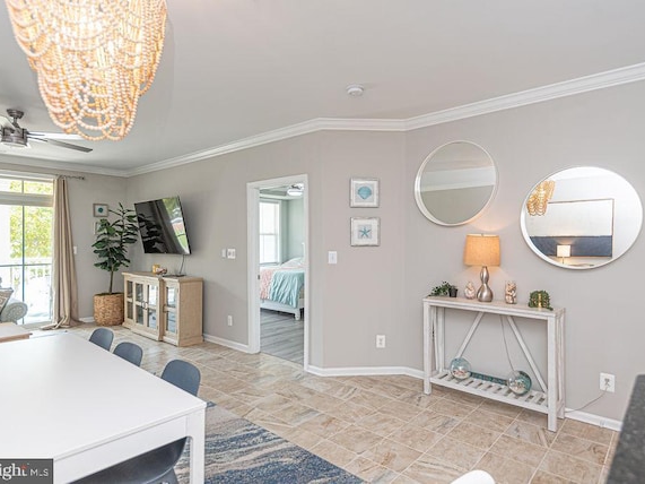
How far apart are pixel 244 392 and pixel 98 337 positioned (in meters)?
1.27

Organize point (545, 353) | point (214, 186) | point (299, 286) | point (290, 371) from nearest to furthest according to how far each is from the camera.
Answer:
point (545, 353), point (290, 371), point (214, 186), point (299, 286)

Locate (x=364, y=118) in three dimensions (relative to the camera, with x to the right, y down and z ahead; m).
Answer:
(0.39, -1.15, 3.58)

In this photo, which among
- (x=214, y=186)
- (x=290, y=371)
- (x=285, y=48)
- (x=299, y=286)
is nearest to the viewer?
(x=285, y=48)

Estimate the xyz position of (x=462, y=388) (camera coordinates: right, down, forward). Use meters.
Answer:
(1.10, 1.14, 2.98)

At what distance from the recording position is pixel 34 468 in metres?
1.10

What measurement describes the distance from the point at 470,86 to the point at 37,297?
636cm

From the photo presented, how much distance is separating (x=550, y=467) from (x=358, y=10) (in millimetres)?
2702

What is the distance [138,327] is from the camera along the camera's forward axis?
5416 millimetres

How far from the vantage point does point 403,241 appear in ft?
12.1

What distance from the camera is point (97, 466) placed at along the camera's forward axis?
46.3 inches

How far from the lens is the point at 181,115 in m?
3.62

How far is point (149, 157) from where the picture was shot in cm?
549

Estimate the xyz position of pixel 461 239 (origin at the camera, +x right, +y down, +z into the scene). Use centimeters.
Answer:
(121, -2, 332)

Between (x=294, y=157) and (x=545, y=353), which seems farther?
(x=294, y=157)

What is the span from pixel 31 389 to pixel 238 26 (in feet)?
6.41

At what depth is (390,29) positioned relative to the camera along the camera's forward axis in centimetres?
212

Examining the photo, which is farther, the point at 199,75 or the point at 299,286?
the point at 299,286

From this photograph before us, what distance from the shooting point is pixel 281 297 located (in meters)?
6.25

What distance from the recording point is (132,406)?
4.57ft

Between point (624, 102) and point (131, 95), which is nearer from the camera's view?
point (131, 95)

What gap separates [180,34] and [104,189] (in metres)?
4.98

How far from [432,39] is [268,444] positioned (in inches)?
105
